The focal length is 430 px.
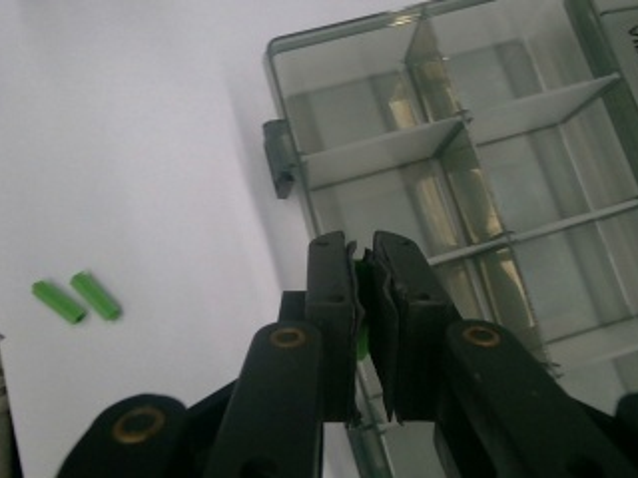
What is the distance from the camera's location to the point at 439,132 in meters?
0.167

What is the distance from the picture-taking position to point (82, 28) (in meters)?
0.211

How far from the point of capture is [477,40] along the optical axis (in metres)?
0.203

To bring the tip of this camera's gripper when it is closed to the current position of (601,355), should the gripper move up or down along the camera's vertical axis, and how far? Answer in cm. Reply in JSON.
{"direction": "down", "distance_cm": 3.5}

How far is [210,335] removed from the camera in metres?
0.188

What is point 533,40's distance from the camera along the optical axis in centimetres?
20.9

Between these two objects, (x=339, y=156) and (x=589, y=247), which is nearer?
(x=339, y=156)

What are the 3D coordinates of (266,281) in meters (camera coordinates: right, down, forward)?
(-0.023, 0.019, 0.191)

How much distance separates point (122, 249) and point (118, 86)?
0.259 ft

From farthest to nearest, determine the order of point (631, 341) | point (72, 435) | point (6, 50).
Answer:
point (6, 50), point (72, 435), point (631, 341)

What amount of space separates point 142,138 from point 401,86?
0.406 feet

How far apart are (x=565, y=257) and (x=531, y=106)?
0.234 feet

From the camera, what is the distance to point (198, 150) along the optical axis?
0.660 feet

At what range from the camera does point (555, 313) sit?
19.1 cm

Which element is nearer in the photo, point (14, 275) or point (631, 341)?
point (631, 341)

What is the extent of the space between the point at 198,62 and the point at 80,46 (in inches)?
2.28

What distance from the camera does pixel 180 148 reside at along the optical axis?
20.1 cm

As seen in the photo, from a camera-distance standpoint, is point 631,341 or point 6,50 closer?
point 631,341

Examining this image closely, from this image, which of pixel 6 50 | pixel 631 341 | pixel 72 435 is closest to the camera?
pixel 631 341

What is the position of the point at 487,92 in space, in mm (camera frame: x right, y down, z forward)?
(80, -70, 205)

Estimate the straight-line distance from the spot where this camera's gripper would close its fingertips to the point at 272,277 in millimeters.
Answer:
86

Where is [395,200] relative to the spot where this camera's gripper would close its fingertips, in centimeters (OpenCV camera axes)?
(2.5, -2.4, 8.4)

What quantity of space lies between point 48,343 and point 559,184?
239 millimetres

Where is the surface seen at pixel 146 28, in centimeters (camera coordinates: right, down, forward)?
(-8.4, -10.3, 21.1)

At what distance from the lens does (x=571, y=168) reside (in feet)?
0.654

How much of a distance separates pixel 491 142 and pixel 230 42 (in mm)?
134

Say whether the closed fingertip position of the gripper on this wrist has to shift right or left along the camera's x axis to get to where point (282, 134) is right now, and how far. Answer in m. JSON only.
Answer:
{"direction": "left", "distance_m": 0.024}
